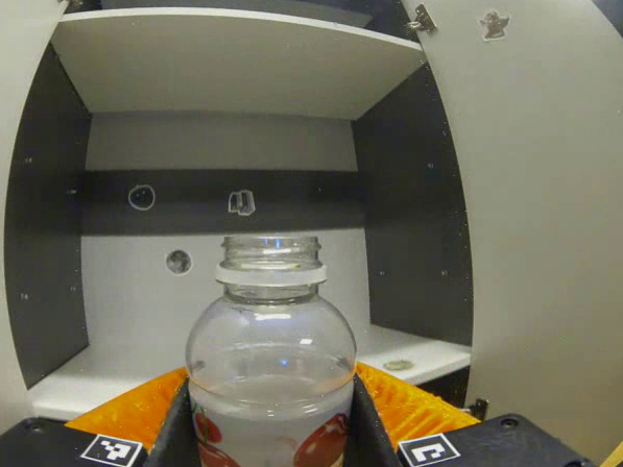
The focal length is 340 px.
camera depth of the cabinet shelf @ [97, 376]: 293 millimeters
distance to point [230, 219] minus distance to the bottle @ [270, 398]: 402 millimeters
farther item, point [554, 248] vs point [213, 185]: point [213, 185]
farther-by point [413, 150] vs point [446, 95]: 85 millimeters
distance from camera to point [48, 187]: 282 millimeters
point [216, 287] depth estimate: 480 millimeters
